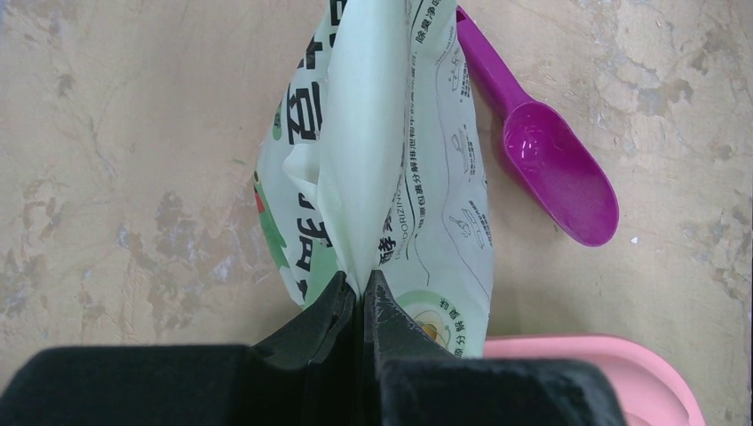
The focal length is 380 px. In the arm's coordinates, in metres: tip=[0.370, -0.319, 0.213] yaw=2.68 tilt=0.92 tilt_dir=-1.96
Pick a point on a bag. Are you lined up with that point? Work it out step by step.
Bag: pixel (369, 177)
Spot straight below the gripper: (394, 263)
Error right in the image: about 0.007 m, ignoring height (the point only appears left of the landing spot because of the viewpoint)
Error up in the image: about 0.036 m
Image right, in the arm's axes = (cos(yaw), sin(yaw)) = (cos(2.68), sin(2.68)) = (-0.895, 0.445)
Image up, in the arm's axes = (-sin(yaw), cos(yaw)) = (-0.445, -0.895)
Move = error right * image right + error up * image up = 0.007 * (-0.895, 0.445) + 0.036 * (-0.445, -0.895) = (-0.022, -0.029) m
Goal = tip + move = (0.370, -0.319) + (-0.022, -0.029) = (0.348, -0.348) m
Length of the move = sqrt((-0.022)^2 + (-0.029)^2) = 0.036 m
Lined up (within 0.02 m)? 0.036 >= 0.02, so no
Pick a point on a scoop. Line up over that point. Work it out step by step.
Scoop: pixel (544, 157)
Spot straight below the gripper: (394, 263)
Error right in the image: about 0.128 m
Error up in the image: about 0.089 m
Image right, in the arm's axes = (cos(yaw), sin(yaw)) = (cos(2.68), sin(2.68)) = (-0.895, 0.445)
Image up, in the arm's axes = (-sin(yaw), cos(yaw)) = (-0.445, -0.895)
Move = error right * image right + error up * image up = 0.128 * (-0.895, 0.445) + 0.089 * (-0.445, -0.895) = (-0.154, -0.023) m
Goal = tip + move = (0.370, -0.319) + (-0.154, -0.023) = (0.216, -0.342) m
Length of the move = sqrt((-0.154)^2 + (-0.023)^2) = 0.156 m
Already lined up (within 0.02 m)? 0.156 >= 0.02, so no
